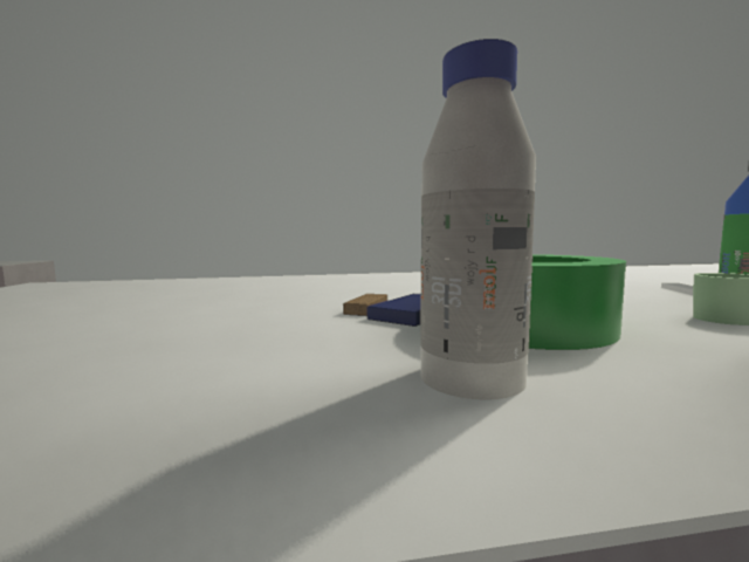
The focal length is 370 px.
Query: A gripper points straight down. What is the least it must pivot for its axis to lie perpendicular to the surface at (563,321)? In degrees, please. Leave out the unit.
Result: 90
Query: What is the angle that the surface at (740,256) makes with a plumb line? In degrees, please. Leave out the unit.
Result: 0
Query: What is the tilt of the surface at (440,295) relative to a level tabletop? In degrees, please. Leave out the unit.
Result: 90
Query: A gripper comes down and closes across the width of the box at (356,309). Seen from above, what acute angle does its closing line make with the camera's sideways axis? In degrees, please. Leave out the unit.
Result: 21
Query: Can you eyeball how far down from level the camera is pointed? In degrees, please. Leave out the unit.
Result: 7
